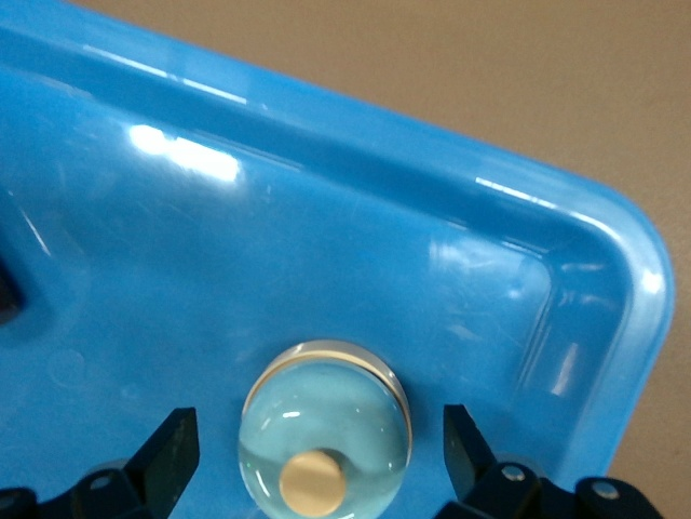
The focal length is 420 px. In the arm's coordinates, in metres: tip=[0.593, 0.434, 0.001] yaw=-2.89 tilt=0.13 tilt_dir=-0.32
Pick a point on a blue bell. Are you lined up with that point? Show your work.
Blue bell: pixel (325, 427)
Going straight down, the gripper lands at: (320, 413)
Gap right in the image ≈ 0.007 m
Gap up in the image ≈ 0.011 m, ignoring height (the point only appears below the landing spot because of the viewpoint)
Image right, in the arm's axes = (cos(yaw), sin(yaw)) = (cos(-2.89), sin(-2.89)) = (-0.969, -0.249)
Image up, in the arm's axes = (-sin(yaw), cos(yaw)) = (0.249, -0.969)
Move = gap right × image right + gap up × image up = 0.007 × (-0.969, -0.249) + 0.011 × (0.249, -0.969) = (-0.004, -0.012) m
New position = tip + move = (0.593, 0.434) + (-0.004, -0.012) = (0.589, 0.422) m
Length of the move = √((-0.004)² + (-0.012)²) = 0.013 m
Lined up (within 0.02 m)? 0.013 < 0.02, so yes
